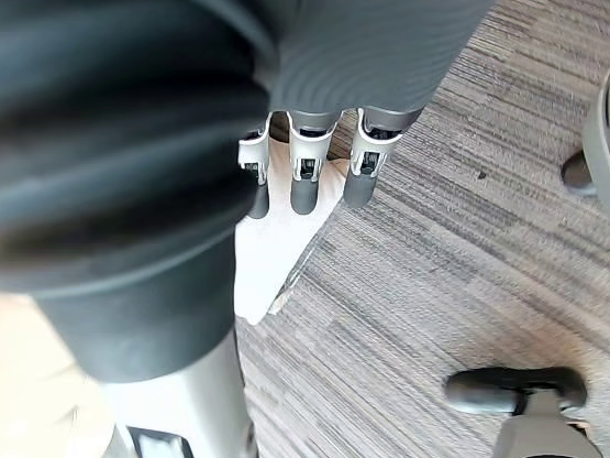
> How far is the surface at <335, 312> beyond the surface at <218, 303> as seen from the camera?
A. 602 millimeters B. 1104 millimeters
A
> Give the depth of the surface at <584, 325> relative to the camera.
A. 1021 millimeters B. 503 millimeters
B
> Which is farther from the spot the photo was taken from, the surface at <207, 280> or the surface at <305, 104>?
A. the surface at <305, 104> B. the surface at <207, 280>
A
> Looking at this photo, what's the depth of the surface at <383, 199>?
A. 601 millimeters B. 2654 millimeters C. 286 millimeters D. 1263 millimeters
A
